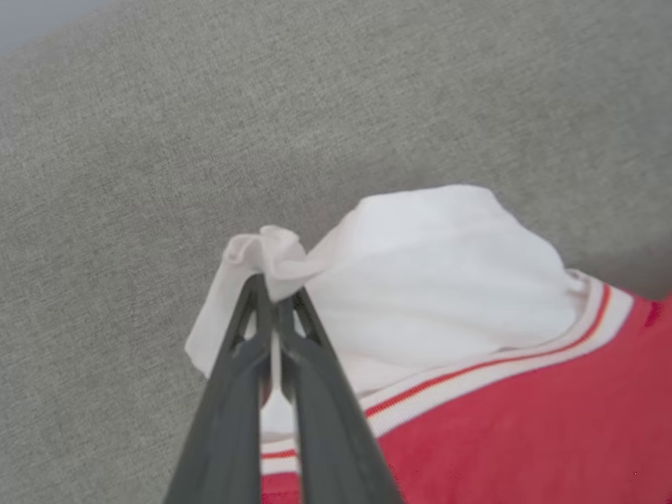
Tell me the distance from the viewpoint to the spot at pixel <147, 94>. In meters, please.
Approx. 0.182 m
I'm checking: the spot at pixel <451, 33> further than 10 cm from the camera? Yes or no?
Yes
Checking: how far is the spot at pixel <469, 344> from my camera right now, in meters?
Approx. 0.171 m
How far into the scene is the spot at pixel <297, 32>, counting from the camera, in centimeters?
Approx. 19.4 cm
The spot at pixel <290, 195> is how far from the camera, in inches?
Approx. 7.2 in
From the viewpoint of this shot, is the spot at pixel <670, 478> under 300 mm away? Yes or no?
Yes
